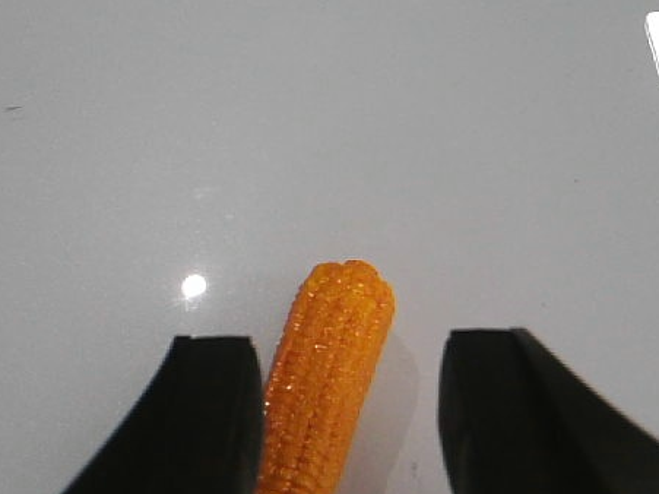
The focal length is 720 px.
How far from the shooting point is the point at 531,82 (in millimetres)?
460

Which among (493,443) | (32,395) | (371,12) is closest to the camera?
(493,443)

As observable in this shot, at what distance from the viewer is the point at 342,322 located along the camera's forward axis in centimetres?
32.1

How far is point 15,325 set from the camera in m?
0.377

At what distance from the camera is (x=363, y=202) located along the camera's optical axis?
0.412 m

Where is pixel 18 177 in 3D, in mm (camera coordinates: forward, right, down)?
(431, -185, -42)

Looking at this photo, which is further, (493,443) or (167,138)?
(167,138)

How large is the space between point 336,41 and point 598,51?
6.92 inches

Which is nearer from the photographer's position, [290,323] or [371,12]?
[290,323]

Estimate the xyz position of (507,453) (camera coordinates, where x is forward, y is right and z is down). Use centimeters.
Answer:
(8.9, 2.1, 2.5)

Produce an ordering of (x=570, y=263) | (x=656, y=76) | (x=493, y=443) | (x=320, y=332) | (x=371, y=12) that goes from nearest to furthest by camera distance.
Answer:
1. (x=493, y=443)
2. (x=320, y=332)
3. (x=570, y=263)
4. (x=656, y=76)
5. (x=371, y=12)

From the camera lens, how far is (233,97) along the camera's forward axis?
462 mm

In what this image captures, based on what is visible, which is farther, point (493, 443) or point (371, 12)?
point (371, 12)

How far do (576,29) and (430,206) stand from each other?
186 mm

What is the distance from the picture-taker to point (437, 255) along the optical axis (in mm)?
391

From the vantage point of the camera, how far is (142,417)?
0.308 feet

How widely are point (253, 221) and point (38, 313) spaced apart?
0.121 metres

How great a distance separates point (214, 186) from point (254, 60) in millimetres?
109

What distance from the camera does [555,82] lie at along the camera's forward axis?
0.459 m

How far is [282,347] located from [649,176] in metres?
0.241

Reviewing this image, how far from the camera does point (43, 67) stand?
483 millimetres

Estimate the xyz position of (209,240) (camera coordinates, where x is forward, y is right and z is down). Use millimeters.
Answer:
(402, -67, -4)

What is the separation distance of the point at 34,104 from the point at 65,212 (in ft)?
0.316
